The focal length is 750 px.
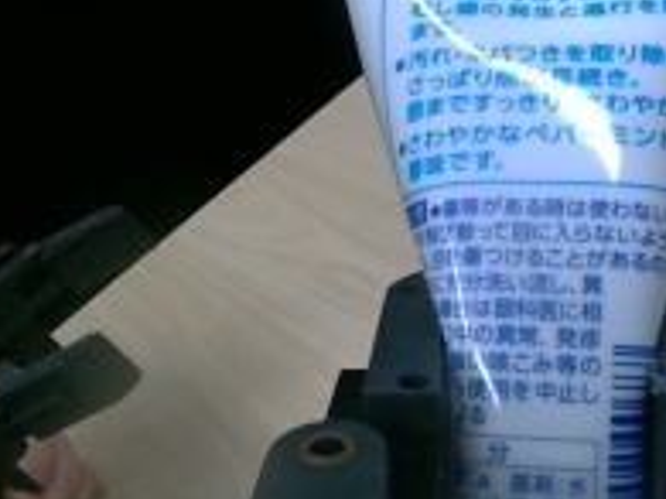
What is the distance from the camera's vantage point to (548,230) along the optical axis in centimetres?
6.7

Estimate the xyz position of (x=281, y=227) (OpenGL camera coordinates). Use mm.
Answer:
(-29, 13, -457)

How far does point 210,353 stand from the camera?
0.40 m

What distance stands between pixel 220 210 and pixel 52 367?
27.4 cm

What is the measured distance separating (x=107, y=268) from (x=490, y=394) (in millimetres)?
277

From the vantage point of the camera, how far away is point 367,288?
0.37 meters

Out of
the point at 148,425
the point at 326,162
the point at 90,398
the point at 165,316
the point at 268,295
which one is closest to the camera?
the point at 90,398

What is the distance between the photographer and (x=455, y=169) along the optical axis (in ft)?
0.23

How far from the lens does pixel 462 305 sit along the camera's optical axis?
71mm

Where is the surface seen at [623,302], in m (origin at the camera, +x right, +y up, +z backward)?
(0.027, -0.005, -0.067)

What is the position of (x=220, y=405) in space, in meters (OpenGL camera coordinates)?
(-0.052, -0.075, -0.366)

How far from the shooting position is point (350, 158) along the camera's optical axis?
477 millimetres

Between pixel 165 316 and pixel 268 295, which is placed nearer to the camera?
pixel 268 295

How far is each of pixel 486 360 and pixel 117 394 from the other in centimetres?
20.7

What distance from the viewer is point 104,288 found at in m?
0.51

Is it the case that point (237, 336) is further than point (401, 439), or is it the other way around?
point (237, 336)

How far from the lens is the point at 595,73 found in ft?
0.23

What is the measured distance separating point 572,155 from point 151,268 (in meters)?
0.45

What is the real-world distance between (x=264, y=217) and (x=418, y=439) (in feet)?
1.35

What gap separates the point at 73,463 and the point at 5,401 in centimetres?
9.6

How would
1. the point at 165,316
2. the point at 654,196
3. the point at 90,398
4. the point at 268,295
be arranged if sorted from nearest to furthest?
1. the point at 654,196
2. the point at 90,398
3. the point at 268,295
4. the point at 165,316

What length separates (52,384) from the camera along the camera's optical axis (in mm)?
249

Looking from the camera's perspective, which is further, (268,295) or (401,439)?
(268,295)
